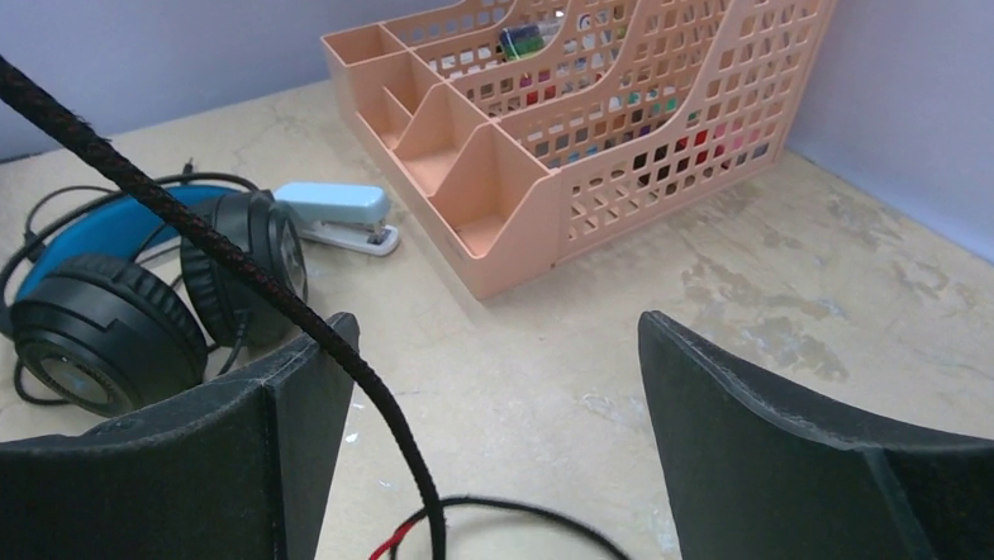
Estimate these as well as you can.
As the camera sees it, are both 'the gripper isn't right of the blue-banded headset' and 'the blue-banded headset isn't left of the gripper' true?
no
If you stood in front of the camera, facing it, which way, right or left, would you turn your head to look straight at the blue-banded headset?
right
